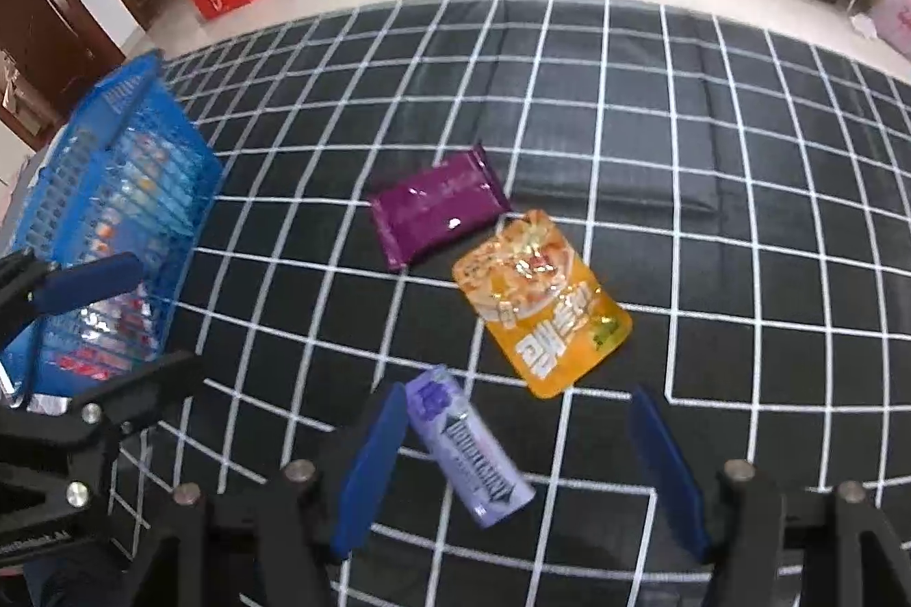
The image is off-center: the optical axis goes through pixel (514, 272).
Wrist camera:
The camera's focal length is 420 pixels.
(1) where is the orange pouch relative to the camera? answer as x, y, z in millimeters, using x right, y down, z forward.
Solution: (12, 14, 220)
